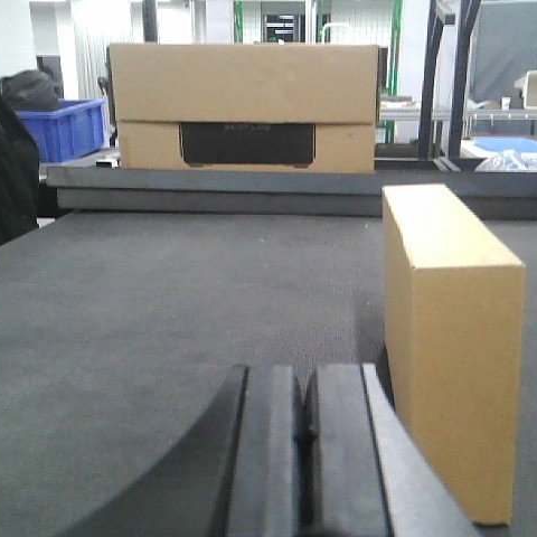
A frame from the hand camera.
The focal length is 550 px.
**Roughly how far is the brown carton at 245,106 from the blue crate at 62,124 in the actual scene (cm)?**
Straight line: 87.1 cm.

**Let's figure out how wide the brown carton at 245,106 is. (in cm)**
My estimate is 21.2 cm.

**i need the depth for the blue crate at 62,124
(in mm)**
Approximately 1606 mm.

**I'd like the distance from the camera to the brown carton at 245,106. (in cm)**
Estimated at 97.5 cm.

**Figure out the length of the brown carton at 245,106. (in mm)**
Looks like 461 mm.

